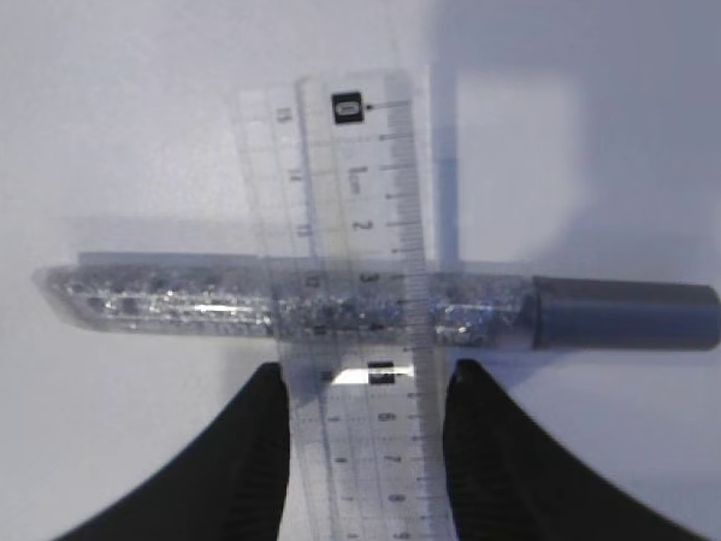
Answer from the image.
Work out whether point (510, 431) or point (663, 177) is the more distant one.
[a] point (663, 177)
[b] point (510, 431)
[a]
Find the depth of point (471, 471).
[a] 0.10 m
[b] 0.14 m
[a]
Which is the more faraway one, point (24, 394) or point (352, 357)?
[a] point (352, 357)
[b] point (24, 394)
[b]
